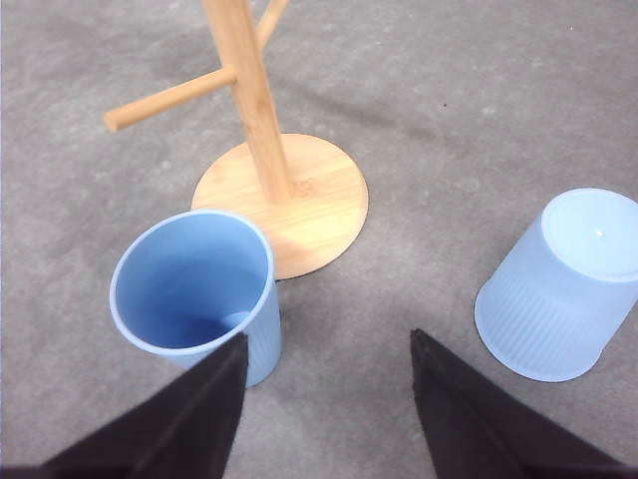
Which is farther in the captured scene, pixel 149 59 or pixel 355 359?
pixel 149 59

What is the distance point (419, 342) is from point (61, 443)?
0.946 feet

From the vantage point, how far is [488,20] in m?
0.512

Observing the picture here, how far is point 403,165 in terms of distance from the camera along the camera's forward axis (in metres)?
0.403

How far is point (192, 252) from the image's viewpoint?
27.2 centimetres

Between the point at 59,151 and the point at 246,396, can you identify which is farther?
the point at 59,151

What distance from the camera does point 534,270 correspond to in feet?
0.780

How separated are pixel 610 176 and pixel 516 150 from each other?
7.6 cm

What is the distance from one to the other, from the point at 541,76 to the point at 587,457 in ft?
1.521

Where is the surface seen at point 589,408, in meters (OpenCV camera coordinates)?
(0.162, 0.105, 0.280)

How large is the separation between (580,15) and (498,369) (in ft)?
1.397

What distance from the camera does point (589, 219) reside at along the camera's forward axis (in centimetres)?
22.8

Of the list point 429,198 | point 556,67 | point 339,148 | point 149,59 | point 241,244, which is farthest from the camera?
point 149,59

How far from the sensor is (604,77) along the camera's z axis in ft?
1.452

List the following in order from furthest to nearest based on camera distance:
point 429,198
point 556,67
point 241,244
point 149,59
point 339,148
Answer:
point 149,59 → point 556,67 → point 339,148 → point 429,198 → point 241,244

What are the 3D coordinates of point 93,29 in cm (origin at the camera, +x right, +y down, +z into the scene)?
(-30.3, -27.0, 58.6)

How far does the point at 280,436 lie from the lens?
0.939ft

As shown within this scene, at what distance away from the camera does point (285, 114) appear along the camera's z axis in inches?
17.94

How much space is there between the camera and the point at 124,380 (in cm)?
31.7

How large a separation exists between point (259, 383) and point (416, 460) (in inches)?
4.36

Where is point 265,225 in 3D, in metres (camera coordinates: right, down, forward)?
(-0.050, -0.011, 0.363)

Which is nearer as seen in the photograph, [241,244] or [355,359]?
[241,244]

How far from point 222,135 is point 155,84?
127 mm
